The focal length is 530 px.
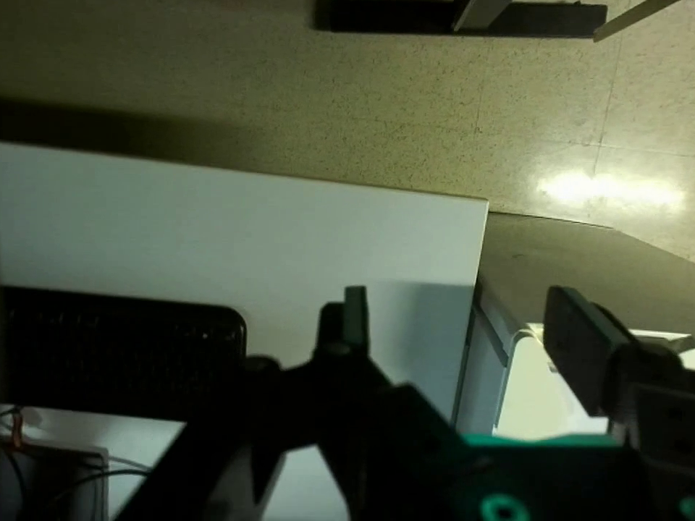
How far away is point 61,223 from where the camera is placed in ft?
2.422

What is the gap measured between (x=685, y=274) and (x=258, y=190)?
29.54 inches

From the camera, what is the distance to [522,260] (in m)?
0.901

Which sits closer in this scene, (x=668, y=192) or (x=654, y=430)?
(x=654, y=430)

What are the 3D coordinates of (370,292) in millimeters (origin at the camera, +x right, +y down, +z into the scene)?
(31, 44, 719)

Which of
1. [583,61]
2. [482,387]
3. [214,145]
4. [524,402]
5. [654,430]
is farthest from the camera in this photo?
[214,145]

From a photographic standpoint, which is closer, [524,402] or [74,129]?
[524,402]

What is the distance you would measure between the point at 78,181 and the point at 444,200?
1.597 ft

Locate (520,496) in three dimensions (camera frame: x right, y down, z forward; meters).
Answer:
(0.024, 0.033, 0.073)

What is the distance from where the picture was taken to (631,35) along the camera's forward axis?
136.1 centimetres

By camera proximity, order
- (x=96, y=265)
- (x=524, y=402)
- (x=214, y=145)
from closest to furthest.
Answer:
(x=524, y=402) → (x=96, y=265) → (x=214, y=145)

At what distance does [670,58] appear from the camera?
1364 mm

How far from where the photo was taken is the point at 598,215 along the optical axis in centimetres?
146.4

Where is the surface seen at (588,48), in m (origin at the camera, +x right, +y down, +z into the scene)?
(0.634, -0.558, 1.377)

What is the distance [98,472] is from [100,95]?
112.0cm

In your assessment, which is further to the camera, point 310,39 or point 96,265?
point 310,39

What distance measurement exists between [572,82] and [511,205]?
358 millimetres

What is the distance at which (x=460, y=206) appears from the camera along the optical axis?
0.685m

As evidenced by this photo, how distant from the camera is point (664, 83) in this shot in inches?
54.26

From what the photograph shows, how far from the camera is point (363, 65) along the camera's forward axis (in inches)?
56.76

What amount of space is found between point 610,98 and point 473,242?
3.199ft

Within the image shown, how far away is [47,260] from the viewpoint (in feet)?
2.468

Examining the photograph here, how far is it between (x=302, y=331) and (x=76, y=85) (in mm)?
1213
